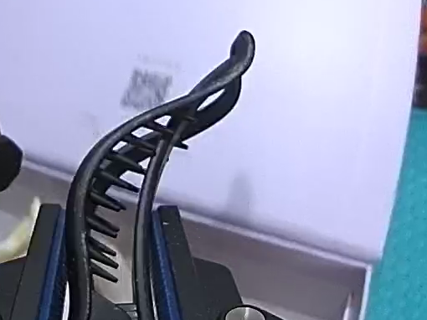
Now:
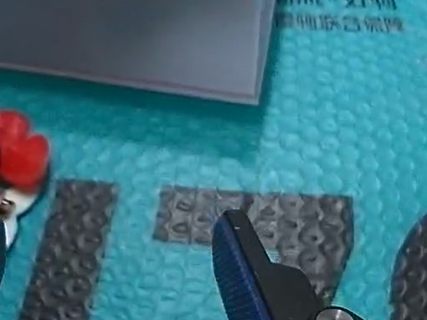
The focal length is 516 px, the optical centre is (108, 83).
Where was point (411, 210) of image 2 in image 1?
out of view
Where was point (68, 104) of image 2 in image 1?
out of view
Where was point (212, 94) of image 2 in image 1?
out of view
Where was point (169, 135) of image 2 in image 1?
out of view
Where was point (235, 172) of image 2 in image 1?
out of view
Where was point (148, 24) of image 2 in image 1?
out of view
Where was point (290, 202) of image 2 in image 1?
out of view
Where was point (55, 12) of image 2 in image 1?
out of view
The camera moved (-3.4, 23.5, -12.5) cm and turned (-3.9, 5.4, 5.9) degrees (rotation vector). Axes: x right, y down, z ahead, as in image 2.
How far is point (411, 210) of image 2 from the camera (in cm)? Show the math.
In image 1: out of view, so can't triangulate
Depth by eye ≈ 15.9 cm
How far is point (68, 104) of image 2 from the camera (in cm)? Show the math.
In image 1: out of view, so can't triangulate
Depth by eye ≈ 22.1 cm
